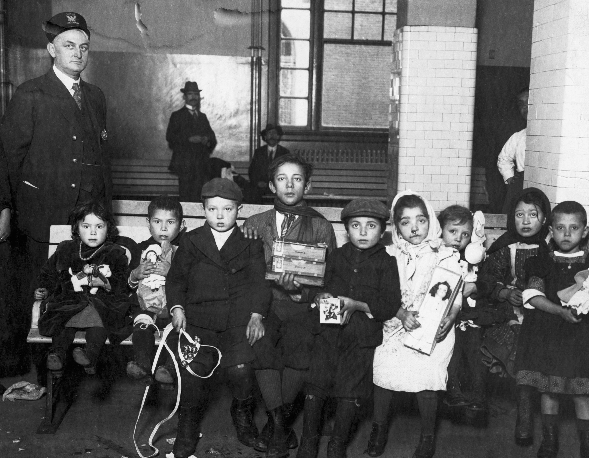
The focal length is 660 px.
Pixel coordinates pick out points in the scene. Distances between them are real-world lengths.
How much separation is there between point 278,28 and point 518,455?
8872 mm

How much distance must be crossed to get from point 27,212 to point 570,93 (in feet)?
11.7

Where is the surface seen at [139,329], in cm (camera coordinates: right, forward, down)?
(-84, 359, 54)

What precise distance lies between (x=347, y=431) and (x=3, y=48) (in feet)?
30.6

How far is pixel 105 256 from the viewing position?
376 centimetres

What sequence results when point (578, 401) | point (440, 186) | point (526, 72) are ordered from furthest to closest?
point (526, 72), point (440, 186), point (578, 401)

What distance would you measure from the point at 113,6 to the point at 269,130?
4.07m

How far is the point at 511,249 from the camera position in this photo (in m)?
3.77

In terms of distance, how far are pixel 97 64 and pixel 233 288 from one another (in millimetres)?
8479

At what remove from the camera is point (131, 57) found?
36.2 ft

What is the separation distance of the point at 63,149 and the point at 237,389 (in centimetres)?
187

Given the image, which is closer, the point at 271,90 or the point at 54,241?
the point at 54,241

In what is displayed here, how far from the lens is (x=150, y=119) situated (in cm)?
1119

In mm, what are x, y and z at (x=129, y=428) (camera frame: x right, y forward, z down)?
(-929, 3727, 1124)

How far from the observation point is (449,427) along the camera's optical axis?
378 cm

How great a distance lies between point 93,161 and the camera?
4227mm

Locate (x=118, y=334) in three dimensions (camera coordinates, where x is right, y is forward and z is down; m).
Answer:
(-0.97, 3.65, 0.58)

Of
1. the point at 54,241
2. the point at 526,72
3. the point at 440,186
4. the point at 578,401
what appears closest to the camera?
the point at 578,401

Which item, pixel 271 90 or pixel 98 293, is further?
pixel 271 90

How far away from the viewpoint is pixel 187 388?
3.40m

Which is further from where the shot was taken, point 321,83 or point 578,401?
point 321,83

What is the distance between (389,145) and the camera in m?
6.96

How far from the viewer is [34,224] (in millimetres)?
4188
